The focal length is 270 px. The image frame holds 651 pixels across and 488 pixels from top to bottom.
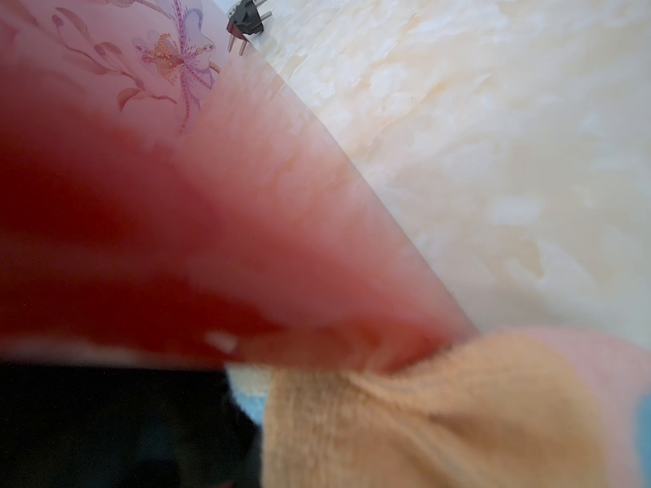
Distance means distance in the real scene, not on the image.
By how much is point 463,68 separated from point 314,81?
12.2 centimetres

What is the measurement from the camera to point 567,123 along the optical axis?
0.398ft

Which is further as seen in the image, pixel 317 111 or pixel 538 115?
pixel 317 111

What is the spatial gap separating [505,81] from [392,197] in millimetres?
77

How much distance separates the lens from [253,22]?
0.333m

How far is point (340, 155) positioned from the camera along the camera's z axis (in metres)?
0.184

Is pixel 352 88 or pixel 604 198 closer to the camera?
pixel 604 198

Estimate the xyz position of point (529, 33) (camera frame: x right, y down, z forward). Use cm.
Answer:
(10.6, -10.2, 14.5)

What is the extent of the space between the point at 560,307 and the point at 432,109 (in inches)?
4.38

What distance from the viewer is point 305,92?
0.765 feet

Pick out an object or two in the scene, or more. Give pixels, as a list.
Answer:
- orange cloth (433, 415)

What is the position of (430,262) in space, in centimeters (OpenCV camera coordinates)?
(4.8, 0.7, 12.9)

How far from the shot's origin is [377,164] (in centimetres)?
16.5

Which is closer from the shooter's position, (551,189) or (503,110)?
(551,189)

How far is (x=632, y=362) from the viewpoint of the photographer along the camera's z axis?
0.089 metres

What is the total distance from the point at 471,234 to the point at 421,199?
0.029m

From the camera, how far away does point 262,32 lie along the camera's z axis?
337 millimetres

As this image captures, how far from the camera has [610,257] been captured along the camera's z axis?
0.327 feet
